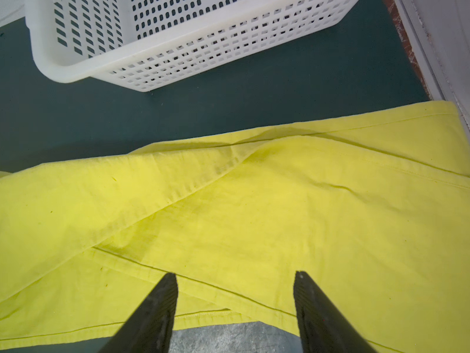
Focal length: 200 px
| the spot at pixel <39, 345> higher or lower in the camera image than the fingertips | Lower |
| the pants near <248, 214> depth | 23 cm |
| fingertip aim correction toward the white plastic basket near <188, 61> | 5 cm to the left / 9 cm up |
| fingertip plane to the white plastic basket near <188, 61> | 19 cm |
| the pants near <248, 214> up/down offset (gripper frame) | 5 cm down |
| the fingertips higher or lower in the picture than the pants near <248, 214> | Lower |
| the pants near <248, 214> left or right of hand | Right |
